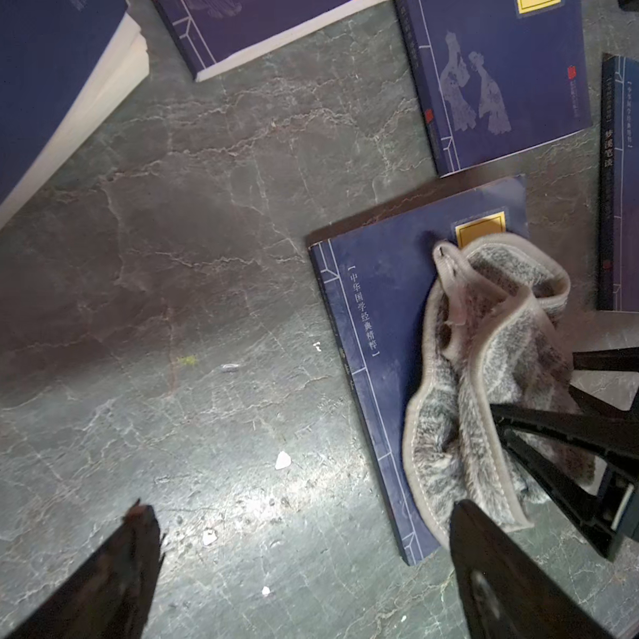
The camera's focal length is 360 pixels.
[request] Sliding the camera sideways to get the grey cloth @ [496, 355] out of the shot quickest, which way should it move, right or left?
(A) right
(B) left
[reply] (B)
[request] If I flick the grey cloth @ [496, 355] sideways toward whichever left-or-right border of the image is farthest, does it go right or left?
(A) left
(B) right
[reply] (A)
